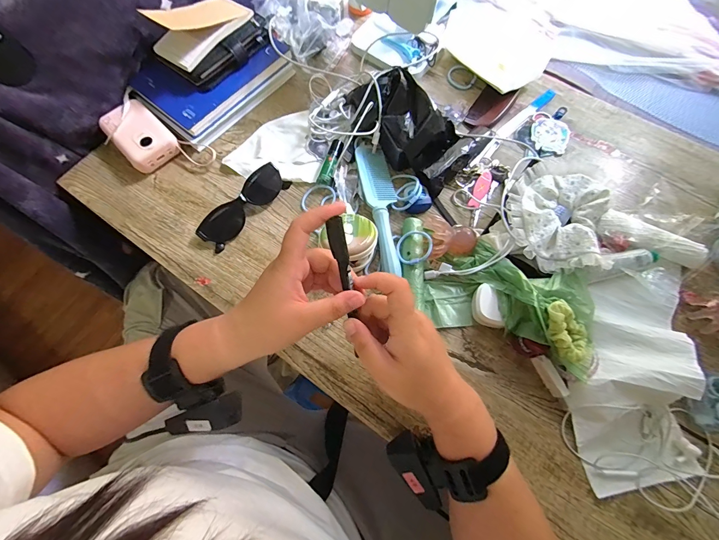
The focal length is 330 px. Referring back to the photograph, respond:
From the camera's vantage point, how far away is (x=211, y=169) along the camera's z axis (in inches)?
19.37

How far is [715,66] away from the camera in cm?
74.1

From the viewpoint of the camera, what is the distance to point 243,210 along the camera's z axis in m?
0.45

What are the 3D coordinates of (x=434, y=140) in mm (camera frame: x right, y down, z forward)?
(101, -175, 450)

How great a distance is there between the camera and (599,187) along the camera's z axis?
0.41 metres

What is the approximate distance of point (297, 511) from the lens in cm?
31.2

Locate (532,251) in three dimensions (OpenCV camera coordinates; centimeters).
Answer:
(20.7, -2.3, 39.9)

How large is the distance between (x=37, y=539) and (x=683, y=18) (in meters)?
1.27

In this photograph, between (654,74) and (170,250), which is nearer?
(170,250)

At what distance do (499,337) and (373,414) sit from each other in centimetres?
17.5

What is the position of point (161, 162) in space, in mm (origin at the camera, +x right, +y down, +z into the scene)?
(-289, -158, 489)

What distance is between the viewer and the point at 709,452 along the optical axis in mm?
359

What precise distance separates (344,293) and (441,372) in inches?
4.32

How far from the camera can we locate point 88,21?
0.42 meters

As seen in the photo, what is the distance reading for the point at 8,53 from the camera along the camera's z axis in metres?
0.38

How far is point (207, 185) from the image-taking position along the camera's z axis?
19.05 inches

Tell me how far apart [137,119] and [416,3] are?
42.4cm

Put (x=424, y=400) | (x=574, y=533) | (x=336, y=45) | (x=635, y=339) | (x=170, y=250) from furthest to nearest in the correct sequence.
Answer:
(x=336, y=45)
(x=170, y=250)
(x=635, y=339)
(x=574, y=533)
(x=424, y=400)

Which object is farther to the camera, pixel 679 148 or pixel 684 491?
pixel 679 148

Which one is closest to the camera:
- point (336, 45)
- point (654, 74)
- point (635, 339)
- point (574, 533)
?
point (574, 533)

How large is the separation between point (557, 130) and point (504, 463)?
46.5 cm

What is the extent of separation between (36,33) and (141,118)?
0.413ft

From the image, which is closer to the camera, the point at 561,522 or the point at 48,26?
the point at 561,522
